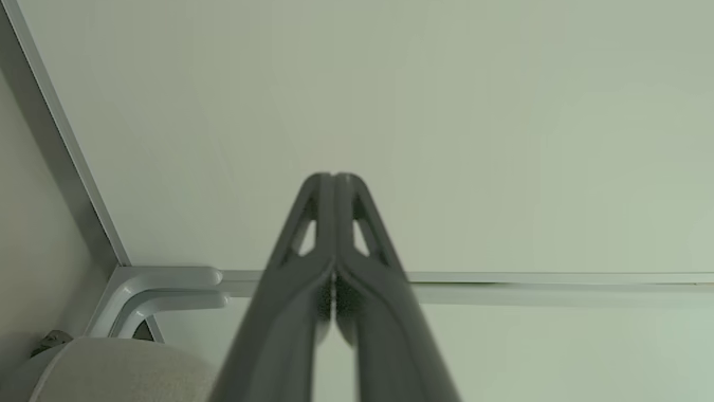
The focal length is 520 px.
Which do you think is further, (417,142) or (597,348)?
(597,348)

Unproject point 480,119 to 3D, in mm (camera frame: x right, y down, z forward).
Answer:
(165, -110, 695)

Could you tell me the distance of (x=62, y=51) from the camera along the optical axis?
24.38 inches

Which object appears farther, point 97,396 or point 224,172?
point 224,172

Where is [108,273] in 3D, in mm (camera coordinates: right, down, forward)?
(-427, 124, 850)

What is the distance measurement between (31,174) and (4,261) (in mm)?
145

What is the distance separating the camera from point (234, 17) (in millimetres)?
607

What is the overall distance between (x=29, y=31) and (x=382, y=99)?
0.458 metres

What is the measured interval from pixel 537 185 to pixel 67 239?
0.768 m

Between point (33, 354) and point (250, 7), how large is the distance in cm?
60.5

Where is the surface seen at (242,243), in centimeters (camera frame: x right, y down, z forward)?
(-18.5, 6.9, 82.2)

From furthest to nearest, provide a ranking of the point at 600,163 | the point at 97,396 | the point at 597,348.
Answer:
the point at 597,348, the point at 600,163, the point at 97,396

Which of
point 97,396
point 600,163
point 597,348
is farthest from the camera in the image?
point 597,348

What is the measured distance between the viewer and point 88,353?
65.8cm

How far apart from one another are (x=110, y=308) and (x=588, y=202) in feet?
2.607

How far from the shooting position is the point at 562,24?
0.613m

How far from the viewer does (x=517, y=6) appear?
1.981 ft

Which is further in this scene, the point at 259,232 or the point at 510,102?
the point at 259,232

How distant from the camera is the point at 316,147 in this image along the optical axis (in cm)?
72.0

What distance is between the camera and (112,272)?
851 mm

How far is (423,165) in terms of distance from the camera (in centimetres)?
74.2

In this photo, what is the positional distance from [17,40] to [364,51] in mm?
442

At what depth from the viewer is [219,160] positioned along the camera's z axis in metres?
0.725
